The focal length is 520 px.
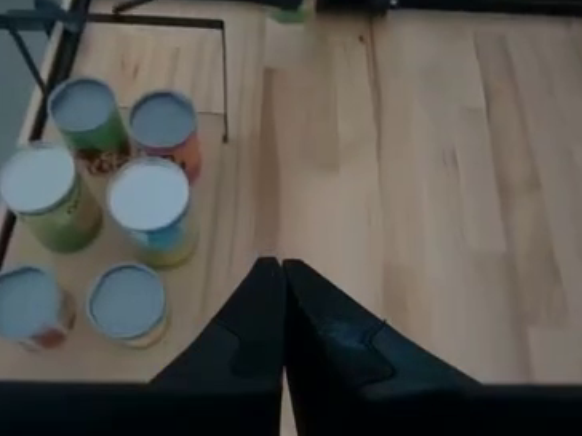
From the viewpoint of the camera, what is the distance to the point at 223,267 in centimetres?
54.6

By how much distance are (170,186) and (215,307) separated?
6.26 inches

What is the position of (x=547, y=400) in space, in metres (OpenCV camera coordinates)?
(0.018, 0.013, 0.038)

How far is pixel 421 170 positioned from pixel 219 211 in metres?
0.241

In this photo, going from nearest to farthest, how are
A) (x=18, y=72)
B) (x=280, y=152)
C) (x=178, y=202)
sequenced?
(x=178, y=202)
(x=280, y=152)
(x=18, y=72)

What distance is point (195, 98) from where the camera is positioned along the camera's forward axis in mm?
640

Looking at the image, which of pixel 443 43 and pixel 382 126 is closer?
pixel 382 126

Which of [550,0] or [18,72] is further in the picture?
[18,72]

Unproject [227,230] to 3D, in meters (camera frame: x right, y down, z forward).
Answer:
(-0.070, 0.014, 0.564)

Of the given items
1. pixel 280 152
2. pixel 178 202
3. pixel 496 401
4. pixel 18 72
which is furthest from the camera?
pixel 18 72

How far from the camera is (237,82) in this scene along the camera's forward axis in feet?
2.150

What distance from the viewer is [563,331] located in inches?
21.69

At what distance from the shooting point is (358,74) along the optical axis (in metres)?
0.677

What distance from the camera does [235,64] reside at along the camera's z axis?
66.7cm

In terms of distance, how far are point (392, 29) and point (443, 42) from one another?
71mm

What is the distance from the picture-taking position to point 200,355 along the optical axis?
6.5 cm

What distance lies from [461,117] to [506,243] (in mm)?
170

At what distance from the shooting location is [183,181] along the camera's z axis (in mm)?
425

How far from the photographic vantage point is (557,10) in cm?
75.3

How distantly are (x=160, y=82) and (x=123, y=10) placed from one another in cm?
13.8

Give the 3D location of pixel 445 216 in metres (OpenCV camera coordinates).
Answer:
(0.171, -0.002, 0.596)

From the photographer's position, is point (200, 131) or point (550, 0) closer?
point (200, 131)

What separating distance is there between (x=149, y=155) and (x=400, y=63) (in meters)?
0.380
